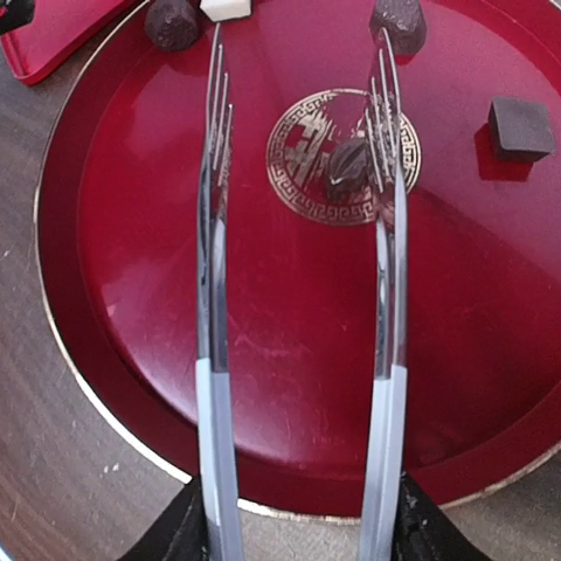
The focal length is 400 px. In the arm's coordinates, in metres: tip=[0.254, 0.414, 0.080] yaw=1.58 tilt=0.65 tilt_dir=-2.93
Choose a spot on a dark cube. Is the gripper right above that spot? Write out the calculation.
Dark cube: at (518, 123)
Going straight down, the gripper lands at: (324, 444)
Offset right in the image: about 0.091 m
Offset up in the image: about 0.128 m
Image right, in the arm's axes = (cos(yaw), sin(yaw)) = (cos(1.58), sin(1.58)) = (-0.009, 1.000)
Image up, in the arm's axes = (-sin(yaw), cos(yaw)) = (-1.000, -0.009)
Move = offset right * image right + offset up * image up = 0.091 * (-0.009, 1.000) + 0.128 * (-1.000, -0.009) = (-0.129, 0.090) m
Goal = tip + move = (0.254, 0.414) + (-0.129, 0.090) = (0.125, 0.504) m
Length of the move = sqrt((-0.129)^2 + 0.090^2) = 0.157 m
Lined up (within 0.02 m)? 0.157 >= 0.02, so no
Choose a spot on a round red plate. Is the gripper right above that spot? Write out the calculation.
Round red plate: at (534, 262)
Going straight down, the gripper lands at: (324, 444)
Offset right in the image: about 0.095 m
Offset up in the image: about 0.071 m
Image right, in the arm's axes = (cos(yaw), sin(yaw)) = (cos(1.58), sin(1.58)) = (-0.009, 1.000)
Image up, in the arm's axes = (-sin(yaw), cos(yaw)) = (-1.000, -0.009)
Move = offset right * image right + offset up * image up = 0.095 * (-0.009, 1.000) + 0.071 * (-1.000, -0.009) = (-0.072, 0.094) m
Goal = tip + move = (0.254, 0.414) + (-0.072, 0.094) = (0.182, 0.508) m
Length of the move = sqrt((-0.072)^2 + 0.094^2) = 0.118 m
Lined up (within 0.02 m)? 0.118 >= 0.02, so no
